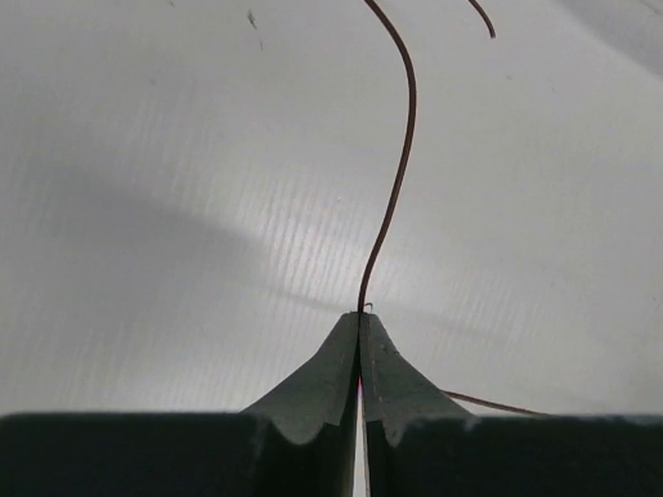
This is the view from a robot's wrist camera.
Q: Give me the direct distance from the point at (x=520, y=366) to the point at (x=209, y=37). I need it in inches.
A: 9.2 inches
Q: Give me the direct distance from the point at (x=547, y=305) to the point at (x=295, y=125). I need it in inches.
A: 6.9 inches
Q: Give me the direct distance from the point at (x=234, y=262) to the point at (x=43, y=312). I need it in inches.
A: 3.1 inches
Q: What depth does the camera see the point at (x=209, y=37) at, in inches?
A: 8.6 inches
